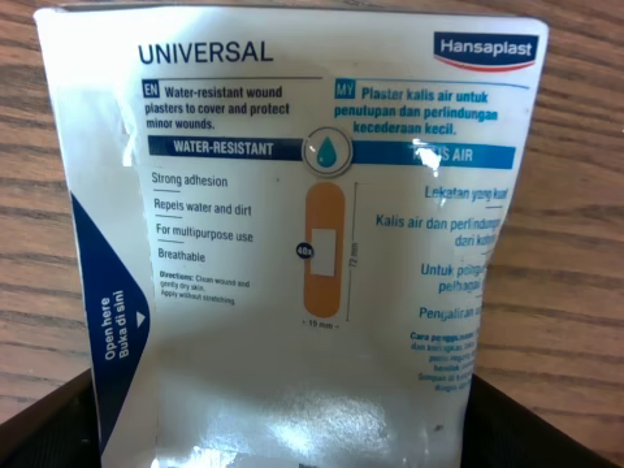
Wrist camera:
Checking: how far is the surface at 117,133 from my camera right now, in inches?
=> Depth: 2.6 inches.
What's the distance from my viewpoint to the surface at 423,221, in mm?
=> I'd say 65 millimeters.
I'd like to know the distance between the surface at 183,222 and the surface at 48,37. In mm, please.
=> Roughly 66 millimeters.
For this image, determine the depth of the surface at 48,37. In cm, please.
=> Approximately 9.3 centimeters.
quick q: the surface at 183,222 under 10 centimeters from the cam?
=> Yes.
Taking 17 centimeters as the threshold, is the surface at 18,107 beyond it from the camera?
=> No.
